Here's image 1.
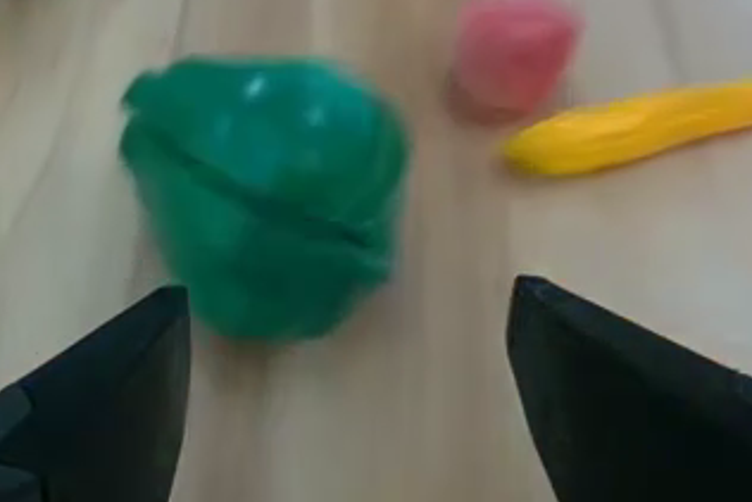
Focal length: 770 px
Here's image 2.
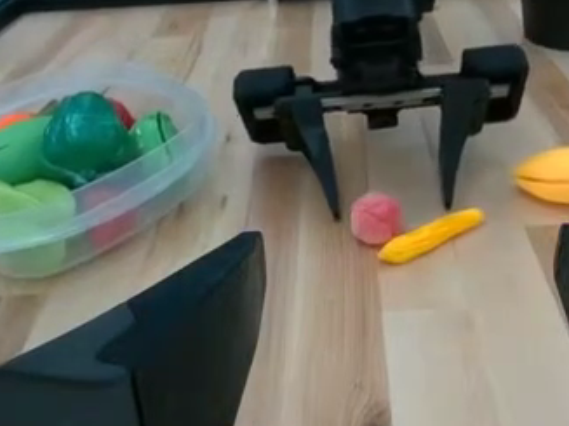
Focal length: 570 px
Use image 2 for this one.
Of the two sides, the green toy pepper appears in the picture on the left.
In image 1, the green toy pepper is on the left.
